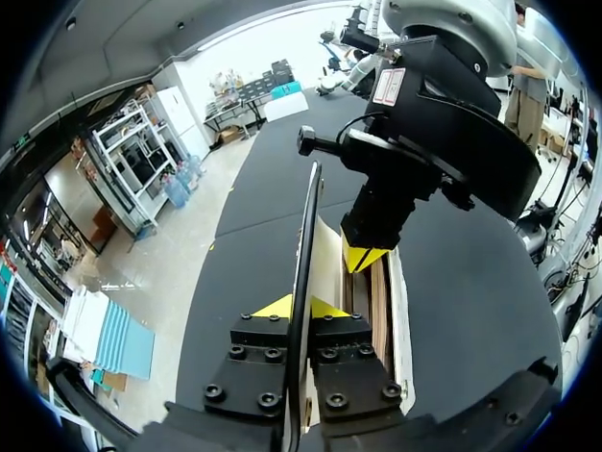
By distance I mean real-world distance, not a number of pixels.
Prompt: How far is the spot at pixel (247, 391) located from the spot at pixel (206, 149)?
Response: ~5392 millimetres

Prompt: distance camera the spot at pixel (149, 168)
Response: It's roughly 2859 millimetres from the lens.

Prompt: Along the optical axis, what's the offset from the spot at pixel (290, 197) to the spot at pixel (325, 129)?
Response: Around 310 millimetres deeper.

Prompt: What distance separates the spot at pixel (149, 168) from the spot at pixel (290, 197)?
Response: Straight line: 3724 millimetres.

Prompt: Work out how far the spot at pixel (247, 391) is from the camera's viewpoint.
Response: Its depth is about 47 millimetres.

